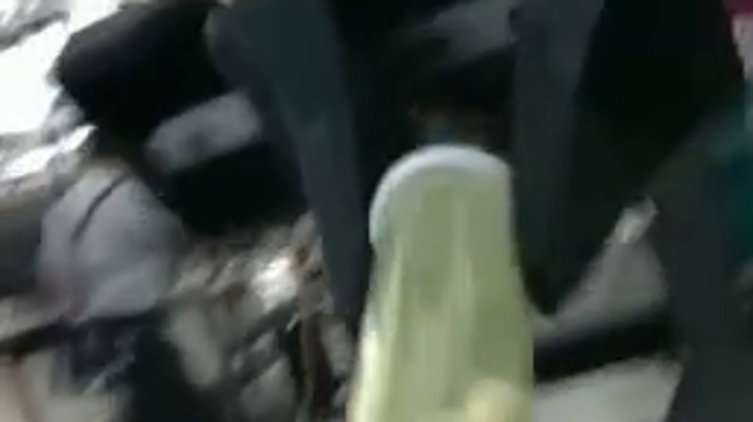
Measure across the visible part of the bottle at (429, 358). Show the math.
Actual size ≈ 2.3 cm
Opposite edges: (356, 360), (532, 357)
Size in the image = √((532 − 356)² + (360 − 357)²) = 176 px
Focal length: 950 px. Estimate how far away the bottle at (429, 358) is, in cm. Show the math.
Depth = focal length × actual size / size in the image = 950 × 2.3 / 176 = 12.4 cm
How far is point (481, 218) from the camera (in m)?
0.14
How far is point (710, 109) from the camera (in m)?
0.18
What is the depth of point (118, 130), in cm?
23.0
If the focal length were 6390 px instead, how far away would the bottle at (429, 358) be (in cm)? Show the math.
Depth = focal length × actual size / size in the image = 6390 × 2.3 / 176 = 83.5 cm
